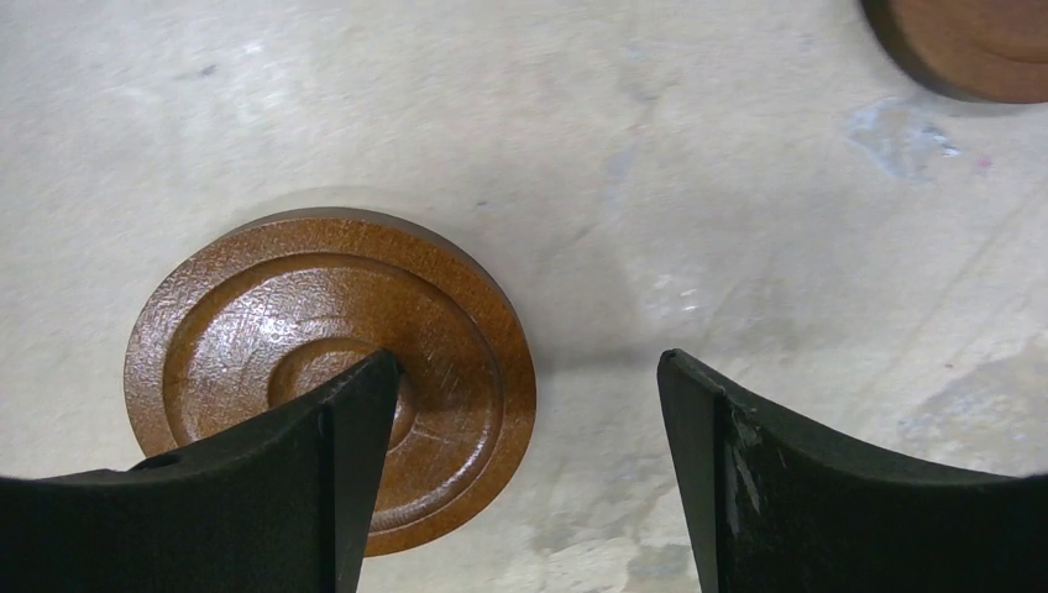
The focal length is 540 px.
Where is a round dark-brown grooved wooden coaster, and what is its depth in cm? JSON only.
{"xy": [325, 284], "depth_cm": 14.0}
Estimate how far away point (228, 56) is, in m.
0.123
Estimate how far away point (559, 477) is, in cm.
18.2
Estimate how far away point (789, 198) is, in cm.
15.3
